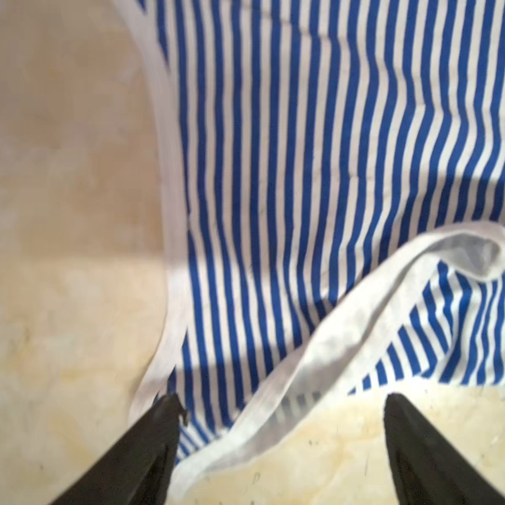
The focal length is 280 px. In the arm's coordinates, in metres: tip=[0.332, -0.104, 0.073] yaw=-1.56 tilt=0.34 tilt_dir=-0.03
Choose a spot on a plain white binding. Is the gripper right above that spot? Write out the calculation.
Plain white binding: at (173, 175)
Going straight down, the gripper lands at: (275, 328)
Gap right in the image ≈ -0.053 m
Gap up in the image ≈ 0.081 m
Image right, in the arm's axes = (cos(yaw), sin(yaw)) = (cos(-1.56), sin(-1.56)) = (0.011, -1.000)
Image up, in the arm's axes = (-sin(yaw), cos(yaw)) = (1.000, 0.011)
Move = gap right × image right + gap up × image up = -0.053 × (0.011, -1.000) + 0.081 × (1.000, 0.011) = (0.080, 0.054) m
New position = tip + move = (0.332, -0.104) + (0.080, 0.054) = (0.412, -0.050) m
Distance to move = √(0.080² + 0.054²) = 0.097 m
Lined up (within 0.02 m)? 0.097 ≥ 0.02, so no
